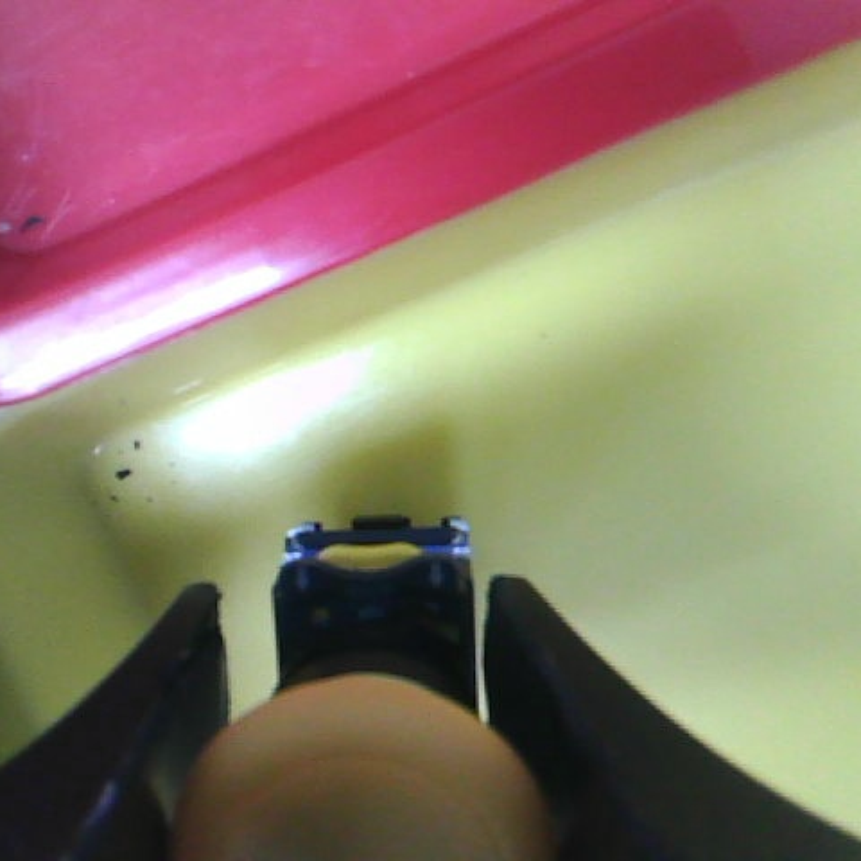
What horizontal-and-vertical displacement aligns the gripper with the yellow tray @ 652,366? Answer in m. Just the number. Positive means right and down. [+0.050, -0.023]
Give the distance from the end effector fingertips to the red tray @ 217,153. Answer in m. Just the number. 0.089
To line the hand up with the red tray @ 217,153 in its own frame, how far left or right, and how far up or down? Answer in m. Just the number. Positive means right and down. [-0.027, -0.059]
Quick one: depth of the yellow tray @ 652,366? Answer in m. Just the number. 0.158
